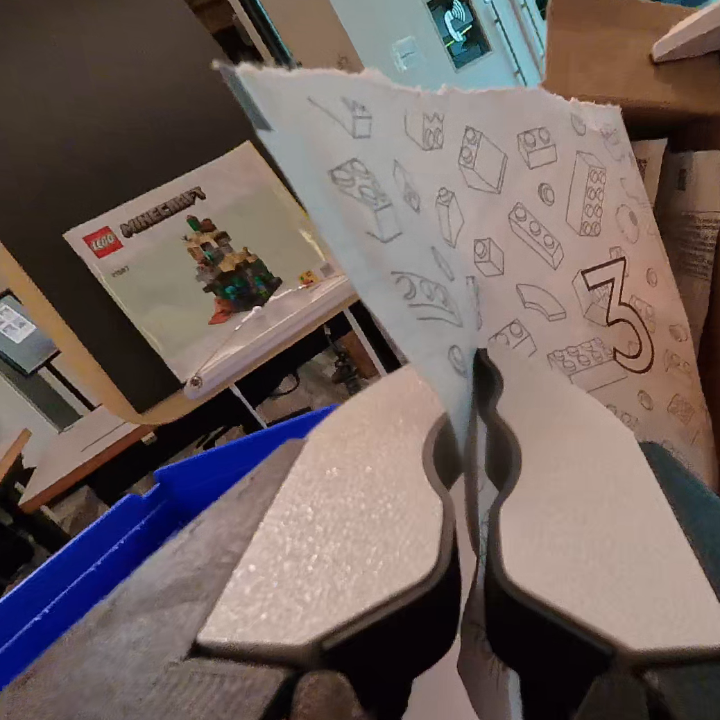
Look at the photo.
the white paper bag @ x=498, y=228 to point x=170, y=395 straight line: 49.7 cm
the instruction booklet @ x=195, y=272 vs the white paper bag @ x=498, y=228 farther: the instruction booklet
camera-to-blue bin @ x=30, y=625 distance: 43.4 cm
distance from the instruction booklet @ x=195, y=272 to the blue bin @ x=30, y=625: 32.6 cm
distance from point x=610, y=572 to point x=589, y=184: 12.8 cm
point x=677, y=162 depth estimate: 22.0 cm
